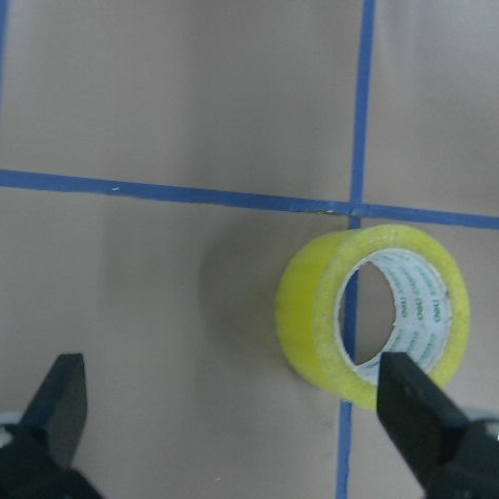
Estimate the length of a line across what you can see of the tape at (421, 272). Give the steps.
Actual size ≈ 11.9 cm
Edges: (282, 345), (462, 282)
Size in the image = √((462 - 282)² + (345 - 282)²) = 191 px
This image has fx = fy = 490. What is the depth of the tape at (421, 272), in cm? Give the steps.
Depth = focal length × actual size / size in the image = 490 × 11.9 / 191 = 30.5 cm
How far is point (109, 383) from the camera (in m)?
0.293
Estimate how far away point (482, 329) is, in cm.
36.8
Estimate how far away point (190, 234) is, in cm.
31.0
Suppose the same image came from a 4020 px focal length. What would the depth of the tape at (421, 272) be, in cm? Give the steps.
Depth = focal length × actual size / size in the image = 4020 × 11.9 / 191 = 250.5 cm
